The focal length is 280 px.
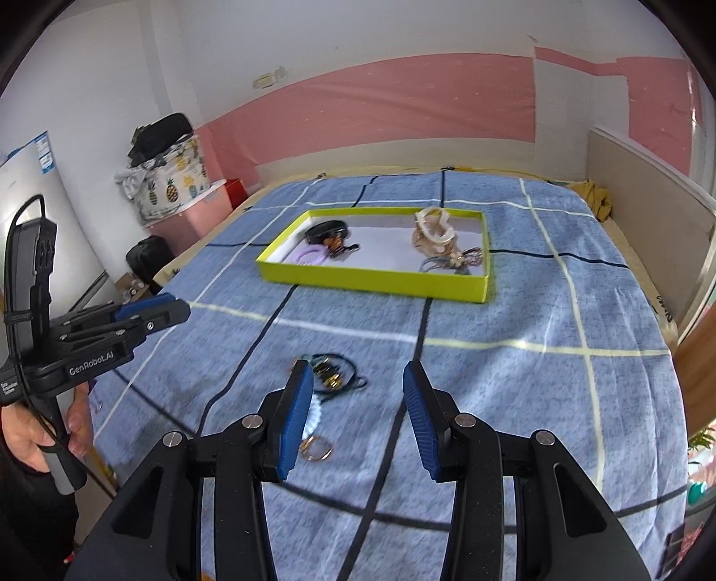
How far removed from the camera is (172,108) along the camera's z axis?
1222 mm

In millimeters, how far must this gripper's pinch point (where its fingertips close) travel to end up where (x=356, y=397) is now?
93

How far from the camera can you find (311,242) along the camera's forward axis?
1.301ft

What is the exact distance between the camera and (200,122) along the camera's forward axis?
1467 millimetres

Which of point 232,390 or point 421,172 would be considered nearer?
point 232,390

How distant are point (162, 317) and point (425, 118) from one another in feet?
4.70

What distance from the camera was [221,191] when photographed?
141.0 cm

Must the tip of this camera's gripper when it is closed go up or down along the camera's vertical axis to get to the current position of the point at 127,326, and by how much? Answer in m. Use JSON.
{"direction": "up", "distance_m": 0.019}

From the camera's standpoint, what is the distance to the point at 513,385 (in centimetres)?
18.8

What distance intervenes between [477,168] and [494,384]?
137.2cm

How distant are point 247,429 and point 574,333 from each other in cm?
28.0

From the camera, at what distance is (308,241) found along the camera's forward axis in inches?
15.78

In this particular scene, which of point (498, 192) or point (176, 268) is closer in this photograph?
point (498, 192)

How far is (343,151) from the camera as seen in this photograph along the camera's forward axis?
141.7 centimetres

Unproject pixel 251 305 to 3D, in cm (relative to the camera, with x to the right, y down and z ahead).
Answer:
(-13.0, 0.6, 32.6)

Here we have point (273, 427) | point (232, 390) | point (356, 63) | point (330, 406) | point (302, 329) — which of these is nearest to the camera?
point (273, 427)

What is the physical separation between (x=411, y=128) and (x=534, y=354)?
4.515ft

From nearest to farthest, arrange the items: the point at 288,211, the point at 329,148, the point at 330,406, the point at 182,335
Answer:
1. the point at 330,406
2. the point at 182,335
3. the point at 288,211
4. the point at 329,148

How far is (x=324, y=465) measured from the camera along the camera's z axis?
0.559ft

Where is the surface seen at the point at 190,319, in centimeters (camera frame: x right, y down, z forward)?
(-22.9, 2.6, 33.1)

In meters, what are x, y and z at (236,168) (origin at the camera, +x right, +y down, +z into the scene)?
(-0.882, -0.974, 1.723)

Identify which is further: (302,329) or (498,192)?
(498,192)

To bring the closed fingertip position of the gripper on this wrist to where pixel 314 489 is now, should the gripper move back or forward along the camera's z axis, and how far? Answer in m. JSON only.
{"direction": "forward", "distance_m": 0.028}

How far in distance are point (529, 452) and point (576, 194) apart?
59.3cm

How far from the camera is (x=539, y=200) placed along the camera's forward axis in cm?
40.5

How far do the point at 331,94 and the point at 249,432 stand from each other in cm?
161.7

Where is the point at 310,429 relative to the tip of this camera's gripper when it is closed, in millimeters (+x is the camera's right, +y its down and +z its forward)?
(-36, 62, 62)
